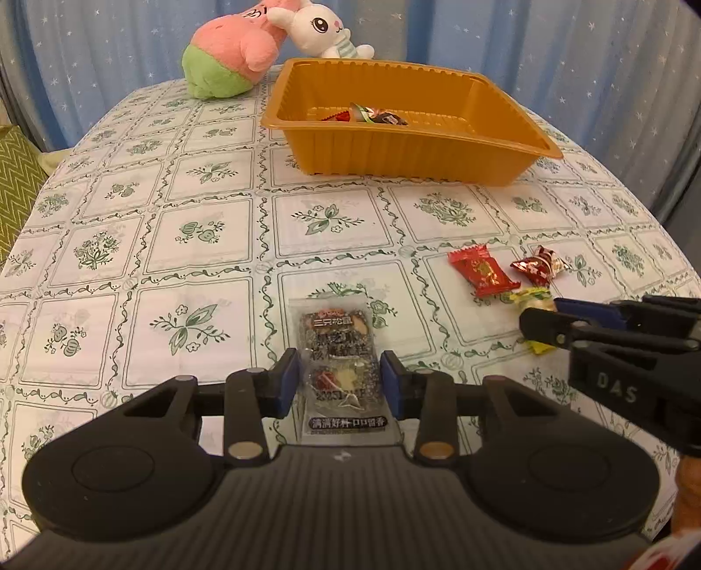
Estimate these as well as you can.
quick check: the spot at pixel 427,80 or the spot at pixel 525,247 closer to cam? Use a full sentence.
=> Looking at the spot at pixel 427,80 and the spot at pixel 525,247, what sits nearer the lens is the spot at pixel 525,247.
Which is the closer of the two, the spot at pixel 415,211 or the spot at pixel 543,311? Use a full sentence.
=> Measured from the camera, the closer of the spot at pixel 415,211 and the spot at pixel 543,311 is the spot at pixel 543,311.
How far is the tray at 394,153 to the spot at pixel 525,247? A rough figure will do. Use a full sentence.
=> The 3D distance between the tray at 394,153 and the spot at pixel 525,247 comes to 14cm.
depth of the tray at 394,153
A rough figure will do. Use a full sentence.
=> The tray at 394,153 has a depth from the camera of 26cm.
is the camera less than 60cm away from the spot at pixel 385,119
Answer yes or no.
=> Yes.
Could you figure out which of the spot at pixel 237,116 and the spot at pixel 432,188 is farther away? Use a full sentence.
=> For the spot at pixel 237,116 versus the spot at pixel 432,188, the deeper object is the spot at pixel 237,116.
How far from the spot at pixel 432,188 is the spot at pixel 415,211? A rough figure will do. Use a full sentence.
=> The spot at pixel 415,211 and the spot at pixel 432,188 sit about 4cm from each other.
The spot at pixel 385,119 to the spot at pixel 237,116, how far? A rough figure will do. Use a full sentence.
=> A straight line from the spot at pixel 385,119 to the spot at pixel 237,116 would be 20cm long.
